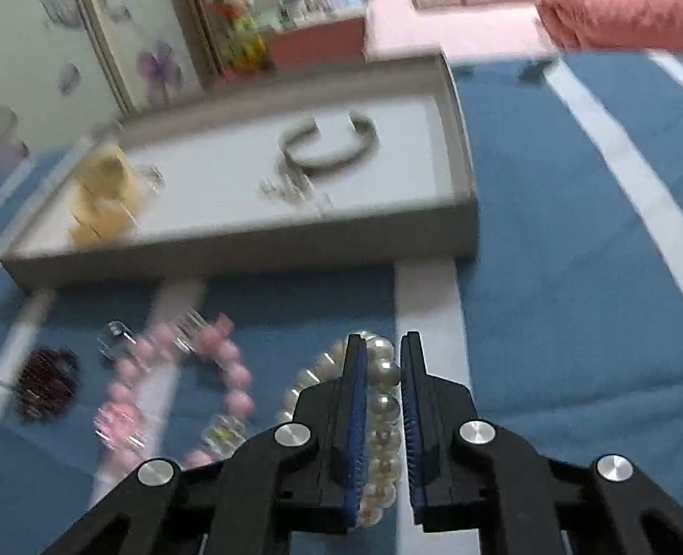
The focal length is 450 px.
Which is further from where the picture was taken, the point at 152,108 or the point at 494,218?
the point at 152,108

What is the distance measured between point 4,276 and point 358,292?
317 mm

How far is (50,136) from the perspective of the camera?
112.0 centimetres

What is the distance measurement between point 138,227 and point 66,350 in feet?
0.35

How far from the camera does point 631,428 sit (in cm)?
12.8

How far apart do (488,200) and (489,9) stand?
5.157ft

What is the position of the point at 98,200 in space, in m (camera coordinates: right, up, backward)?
(-0.197, 0.057, -0.319)

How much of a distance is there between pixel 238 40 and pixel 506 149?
2.01 m

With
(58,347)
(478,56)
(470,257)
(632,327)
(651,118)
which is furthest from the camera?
(478,56)

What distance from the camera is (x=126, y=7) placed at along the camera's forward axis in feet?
4.57

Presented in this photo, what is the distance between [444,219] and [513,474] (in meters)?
0.14

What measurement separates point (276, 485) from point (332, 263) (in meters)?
0.15

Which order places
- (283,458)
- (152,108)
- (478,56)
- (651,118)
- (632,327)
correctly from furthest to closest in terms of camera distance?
(478,56) > (152,108) > (651,118) > (632,327) > (283,458)

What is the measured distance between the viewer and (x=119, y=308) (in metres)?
0.24

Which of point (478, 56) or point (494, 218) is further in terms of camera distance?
point (478, 56)

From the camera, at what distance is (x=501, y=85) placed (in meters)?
0.32

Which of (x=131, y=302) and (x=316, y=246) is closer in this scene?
(x=316, y=246)

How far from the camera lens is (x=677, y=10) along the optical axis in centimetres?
71.0

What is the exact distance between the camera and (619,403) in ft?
0.45

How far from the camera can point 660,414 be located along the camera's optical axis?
0.13 m

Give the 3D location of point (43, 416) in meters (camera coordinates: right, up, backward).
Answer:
(-0.163, -0.079, -0.195)

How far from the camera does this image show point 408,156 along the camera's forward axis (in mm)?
274

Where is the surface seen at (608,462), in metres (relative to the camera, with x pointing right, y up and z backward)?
(0.043, -0.032, -0.060)
